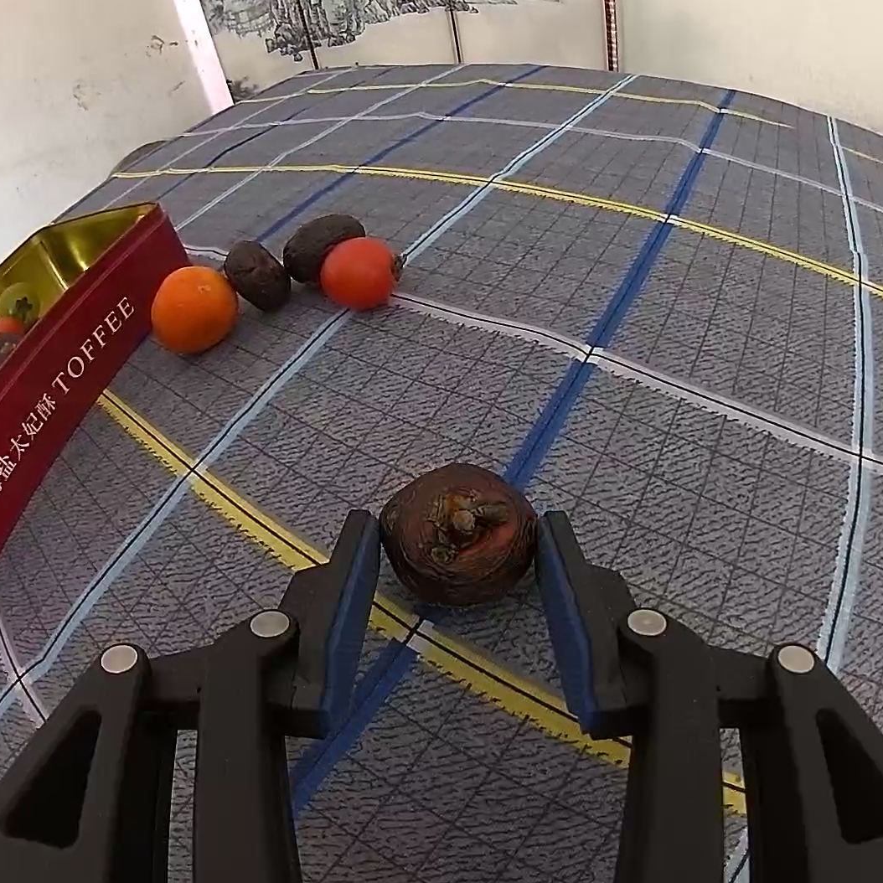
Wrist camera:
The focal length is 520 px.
- gripper aperture needed for the dark brown fruit at x=456, y=534?
- About 3.4 cm across.
- Based on this photo, what's the distance between the dark brown fruit at x=456, y=534 and the red fruit at x=358, y=276?
- About 12.2 cm apart.
- Work out how far the red fruit at x=358, y=276 is from the camera's viewpoint.
- 19.7 cm or so.
